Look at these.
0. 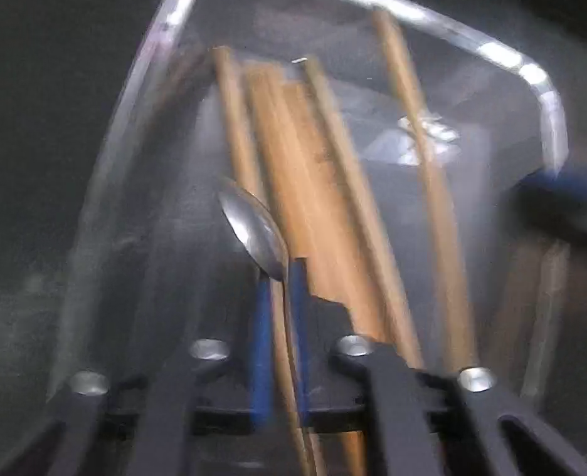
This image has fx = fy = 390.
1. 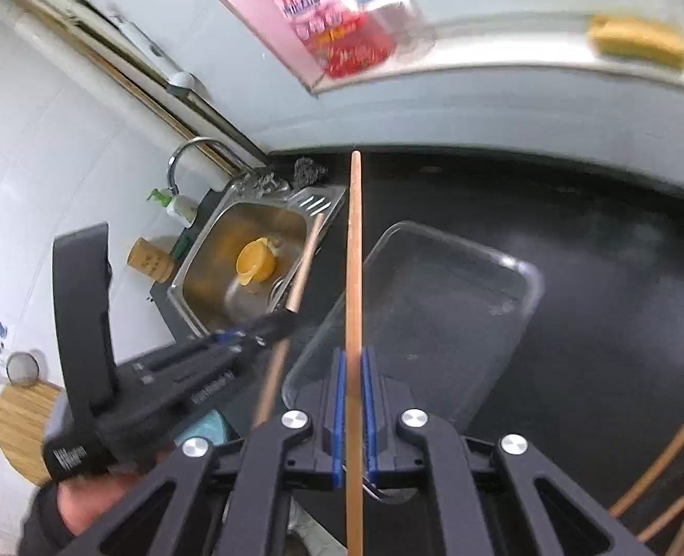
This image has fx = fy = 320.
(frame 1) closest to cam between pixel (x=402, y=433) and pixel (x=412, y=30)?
Pixel (x=402, y=433).
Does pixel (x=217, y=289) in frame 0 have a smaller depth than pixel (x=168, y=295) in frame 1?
Yes.
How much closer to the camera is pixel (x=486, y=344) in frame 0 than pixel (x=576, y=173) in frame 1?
9 centimeters.
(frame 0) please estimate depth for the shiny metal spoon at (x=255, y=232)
12 centimeters.
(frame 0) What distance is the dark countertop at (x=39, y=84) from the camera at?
15 centimeters.
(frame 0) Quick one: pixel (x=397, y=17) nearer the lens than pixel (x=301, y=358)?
No.
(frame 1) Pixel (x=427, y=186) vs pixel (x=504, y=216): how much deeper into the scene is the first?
10 centimeters.
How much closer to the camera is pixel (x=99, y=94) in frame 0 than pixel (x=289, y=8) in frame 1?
14 centimeters.
